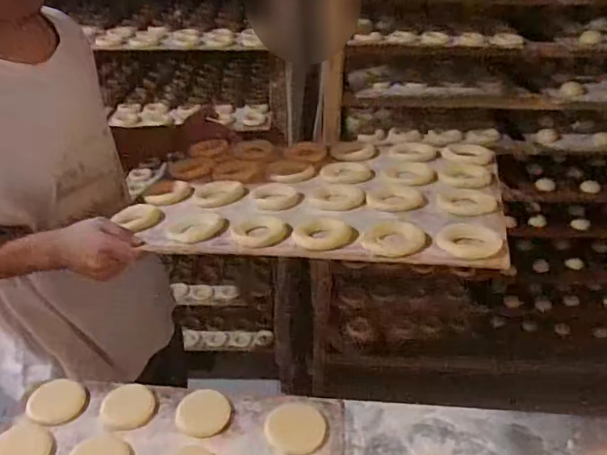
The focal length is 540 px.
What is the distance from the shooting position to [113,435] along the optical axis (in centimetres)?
66.5

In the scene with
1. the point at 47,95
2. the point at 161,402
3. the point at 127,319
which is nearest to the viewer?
the point at 161,402

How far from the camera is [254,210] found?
82.4cm

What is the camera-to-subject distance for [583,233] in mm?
1600

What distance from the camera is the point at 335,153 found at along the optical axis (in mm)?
1029

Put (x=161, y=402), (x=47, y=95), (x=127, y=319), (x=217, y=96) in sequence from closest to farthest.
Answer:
1. (x=161, y=402)
2. (x=47, y=95)
3. (x=127, y=319)
4. (x=217, y=96)

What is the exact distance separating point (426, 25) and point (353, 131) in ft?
0.964

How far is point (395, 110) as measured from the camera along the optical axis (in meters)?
1.375

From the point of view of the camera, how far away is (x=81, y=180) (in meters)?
0.906

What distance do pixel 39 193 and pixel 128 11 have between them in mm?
803

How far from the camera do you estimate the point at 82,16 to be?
1.375 metres

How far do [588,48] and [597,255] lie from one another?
0.624 metres

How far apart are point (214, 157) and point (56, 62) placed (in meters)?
0.304

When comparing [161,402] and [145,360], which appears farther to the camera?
[145,360]

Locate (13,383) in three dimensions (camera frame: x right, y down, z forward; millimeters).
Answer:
(-516, 277, 958)

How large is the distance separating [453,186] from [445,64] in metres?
0.599

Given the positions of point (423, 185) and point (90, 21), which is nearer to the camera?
point (423, 185)

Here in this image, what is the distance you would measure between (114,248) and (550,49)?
1.111 metres

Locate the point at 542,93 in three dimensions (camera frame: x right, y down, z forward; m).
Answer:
(0.596, -0.335, 1.366)

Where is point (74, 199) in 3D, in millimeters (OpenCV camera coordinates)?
(-382, -47, 903)

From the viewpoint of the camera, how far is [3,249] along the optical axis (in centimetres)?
81.6

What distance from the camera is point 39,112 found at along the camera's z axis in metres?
0.814

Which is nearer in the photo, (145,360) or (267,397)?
(267,397)
